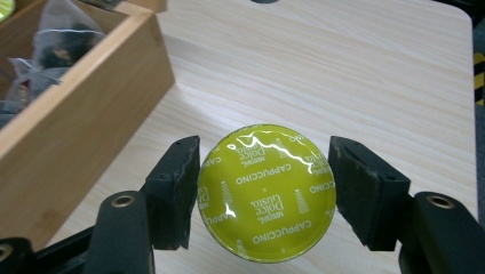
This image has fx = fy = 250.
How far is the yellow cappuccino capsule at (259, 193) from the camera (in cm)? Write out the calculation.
True size ≈ 4.6 cm
Edges: (198, 193), (335, 193)
Size in pixels = 335 - 198 = 137 px
Distance from the camera = focal length × true size / size in pixels = 250 × 4.6 / 137 = 8.4 cm
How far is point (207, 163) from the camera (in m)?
0.086
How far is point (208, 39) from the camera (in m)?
0.273
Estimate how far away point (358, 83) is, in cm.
24.7
